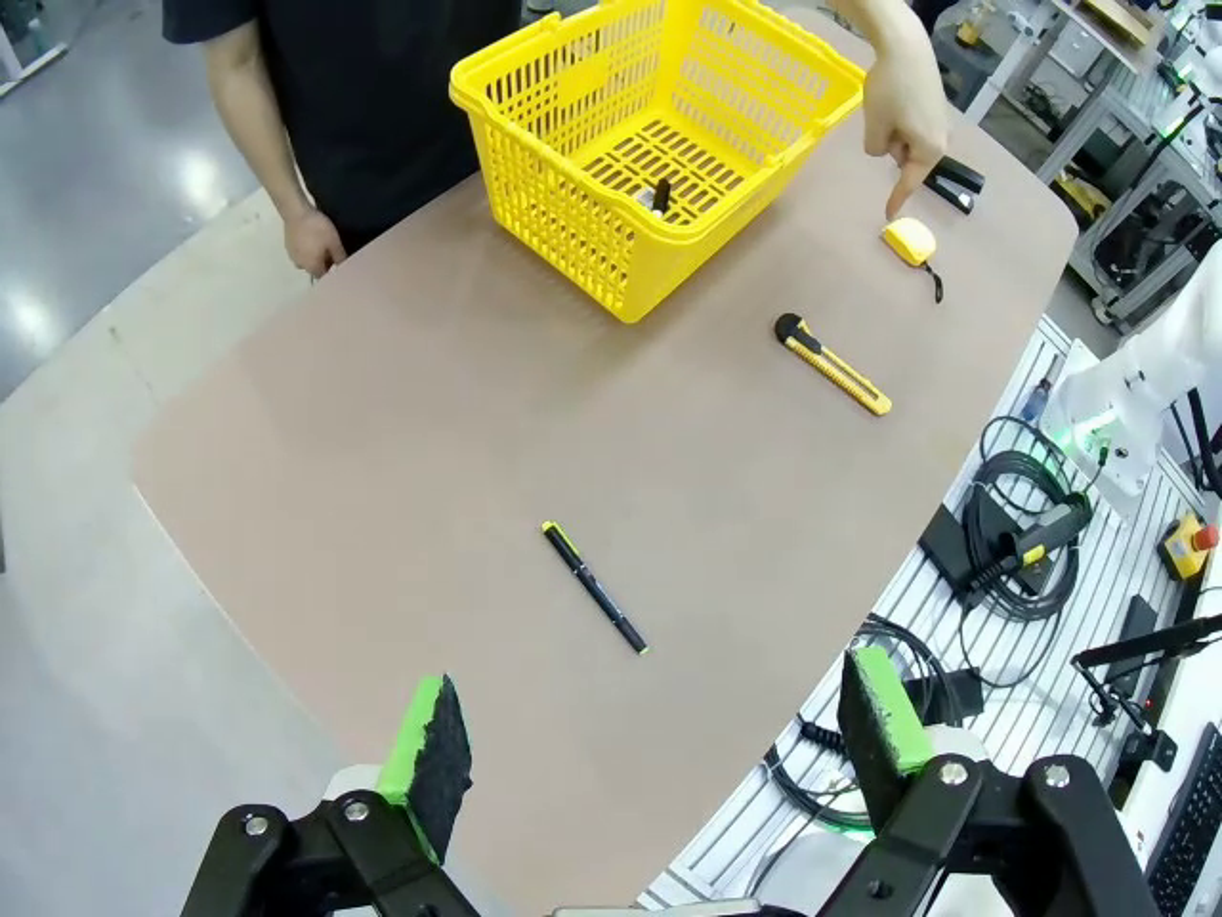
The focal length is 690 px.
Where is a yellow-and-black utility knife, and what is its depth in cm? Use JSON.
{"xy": [791, 329], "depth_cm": 67.1}
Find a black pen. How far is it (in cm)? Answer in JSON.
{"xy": [554, 533], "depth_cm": 56.2}
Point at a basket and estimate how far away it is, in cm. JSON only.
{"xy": [711, 96], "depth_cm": 71.1}
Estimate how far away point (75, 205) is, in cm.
164.2
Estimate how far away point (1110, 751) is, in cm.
71.5
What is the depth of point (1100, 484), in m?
0.849
